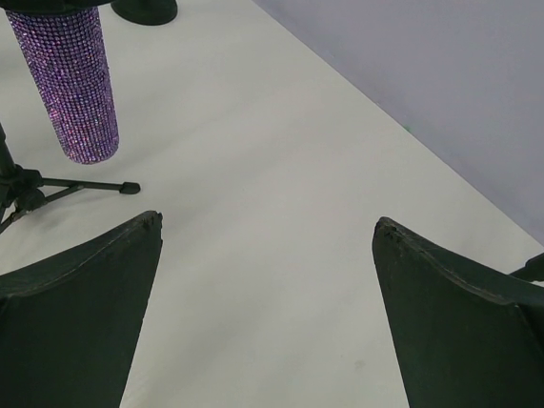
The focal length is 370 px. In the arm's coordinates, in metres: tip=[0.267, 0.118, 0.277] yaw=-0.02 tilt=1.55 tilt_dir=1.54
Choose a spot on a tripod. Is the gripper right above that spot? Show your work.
Tripod: pixel (19, 184)
Going straight down, the gripper lands at: (189, 365)
Offset right in the image ≈ -0.178 m
Offset up in the image ≈ 0.125 m
Image right, in the arm's axes = (cos(yaw), sin(yaw)) = (cos(-0.02), sin(-0.02)) = (1.000, -0.020)
Image up, in the arm's axes = (-sin(yaw), cos(yaw)) = (0.020, 1.000)
Move = offset right × image right + offset up × image up = -0.178 × (1.000, -0.020) + 0.125 × (0.020, 1.000) = (-0.175, 0.129) m
Target = tip + move = (0.267, 0.118) + (-0.175, 0.129) = (0.092, 0.247) m
Distance to move = √((-0.175)² + 0.129²) = 0.217 m
Lined up (within 0.02 m)? 0.217 ≥ 0.02, so no
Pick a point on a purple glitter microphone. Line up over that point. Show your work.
Purple glitter microphone: pixel (62, 45)
Going straight down, the gripper lands at: (189, 365)
Offset right in the image ≈ -0.100 m
Offset up in the image ≈ 0.077 m
Image right, in the arm's axes = (cos(yaw), sin(yaw)) = (cos(-0.02), sin(-0.02)) = (1.000, -0.020)
Image up, in the arm's axes = (-sin(yaw), cos(yaw)) = (0.020, 1.000)
Move = offset right × image right + offset up × image up = -0.100 × (1.000, -0.020) + 0.077 × (0.020, 1.000) = (-0.098, 0.079) m
Target = tip + move = (0.267, 0.118) + (-0.098, 0.079) = (0.169, 0.197) m
Distance to move = √((-0.098)² + 0.079²) = 0.126 m
Lined up already (within 0.02 m)? 0.126 ≥ 0.02, so no
